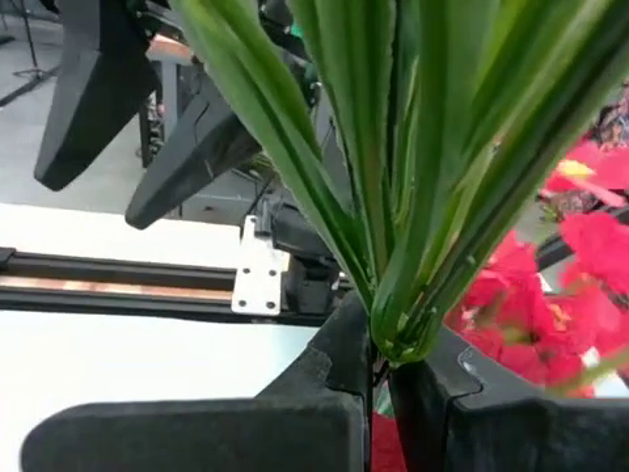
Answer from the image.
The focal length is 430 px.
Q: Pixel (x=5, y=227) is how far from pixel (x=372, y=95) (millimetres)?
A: About 591 mm
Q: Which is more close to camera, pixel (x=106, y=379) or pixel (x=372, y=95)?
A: Pixel (x=372, y=95)
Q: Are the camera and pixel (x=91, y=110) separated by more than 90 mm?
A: Yes
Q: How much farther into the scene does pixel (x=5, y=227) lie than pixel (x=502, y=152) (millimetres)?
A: About 458 mm
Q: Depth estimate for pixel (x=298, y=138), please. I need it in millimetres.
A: About 73 mm
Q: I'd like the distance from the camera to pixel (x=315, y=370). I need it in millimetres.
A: About 66 mm
